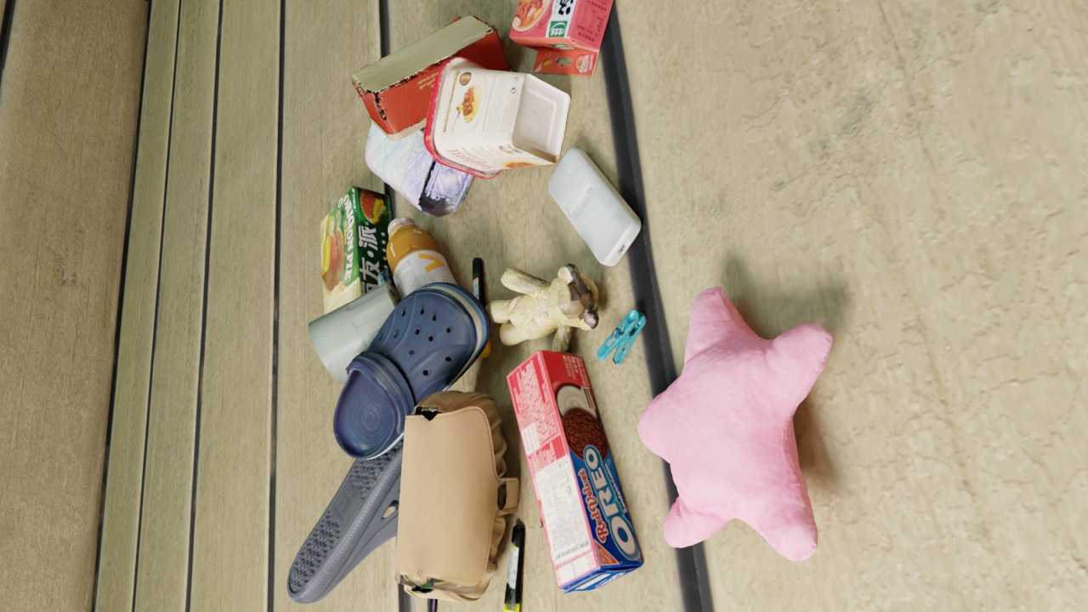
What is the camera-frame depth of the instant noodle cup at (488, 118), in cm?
83.0
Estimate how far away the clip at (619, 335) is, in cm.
69.1
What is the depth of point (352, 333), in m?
0.890
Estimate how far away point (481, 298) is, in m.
0.879
